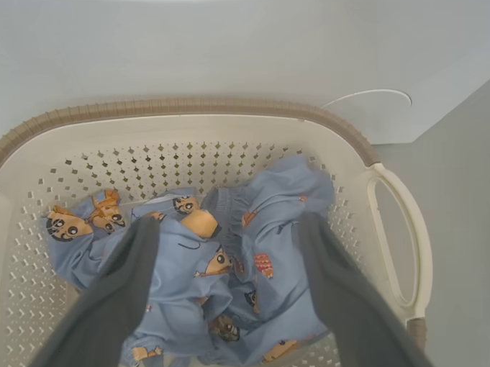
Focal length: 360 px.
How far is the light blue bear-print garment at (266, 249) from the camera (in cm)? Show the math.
Actual size: about 13.7 cm
Edge pixels: (265, 354), (268, 167)
Apparent size = sqrt((268 - 265)^2 + (354 - 167)^2) = 187 px
Depth = focal length * actual size / apparent size = 360 * 13.7 / 187 = 26.4 cm
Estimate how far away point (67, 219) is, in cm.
29.4
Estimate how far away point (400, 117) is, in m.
0.362
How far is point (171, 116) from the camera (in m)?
0.275
